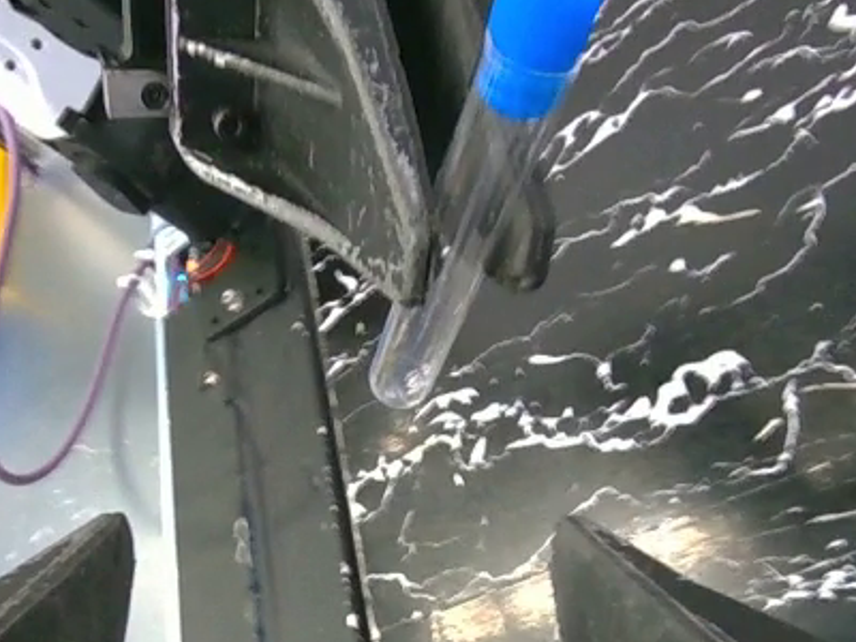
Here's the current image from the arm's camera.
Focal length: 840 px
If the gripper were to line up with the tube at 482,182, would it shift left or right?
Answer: right
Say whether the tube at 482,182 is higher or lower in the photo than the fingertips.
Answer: higher
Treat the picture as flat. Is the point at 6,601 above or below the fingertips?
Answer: below
